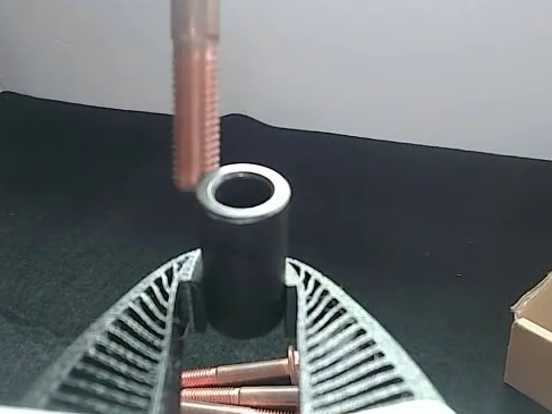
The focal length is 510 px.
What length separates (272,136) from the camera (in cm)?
50.5

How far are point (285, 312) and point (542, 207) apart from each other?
12.12 inches

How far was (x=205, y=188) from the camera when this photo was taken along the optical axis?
10.9cm

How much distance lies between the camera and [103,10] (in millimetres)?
529

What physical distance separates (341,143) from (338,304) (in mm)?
381

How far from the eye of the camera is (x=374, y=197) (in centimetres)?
39.7

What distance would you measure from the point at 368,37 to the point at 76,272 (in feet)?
0.97

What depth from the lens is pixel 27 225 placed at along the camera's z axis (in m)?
0.40

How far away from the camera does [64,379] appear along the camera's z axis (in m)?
0.09

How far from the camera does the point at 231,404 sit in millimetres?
249

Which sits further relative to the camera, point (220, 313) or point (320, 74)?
point (320, 74)

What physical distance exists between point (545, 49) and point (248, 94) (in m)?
0.26

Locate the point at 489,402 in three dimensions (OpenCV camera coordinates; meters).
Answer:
(0.098, 0.090, 0.247)

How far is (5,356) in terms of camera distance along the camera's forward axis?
29.0 cm

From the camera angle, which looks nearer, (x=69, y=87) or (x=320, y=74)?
(x=320, y=74)

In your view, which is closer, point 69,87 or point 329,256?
point 329,256

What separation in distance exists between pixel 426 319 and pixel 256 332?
194 mm

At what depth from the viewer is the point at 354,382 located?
9.1 centimetres

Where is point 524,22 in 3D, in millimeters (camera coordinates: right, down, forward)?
(181, -135, 379)

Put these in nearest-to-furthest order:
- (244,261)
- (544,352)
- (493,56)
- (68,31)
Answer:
(244,261) < (544,352) < (493,56) < (68,31)

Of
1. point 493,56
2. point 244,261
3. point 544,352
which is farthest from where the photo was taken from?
point 493,56

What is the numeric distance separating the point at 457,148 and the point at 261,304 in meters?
0.38

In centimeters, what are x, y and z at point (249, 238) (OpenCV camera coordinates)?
(-0.5, 0.7, 10.6)
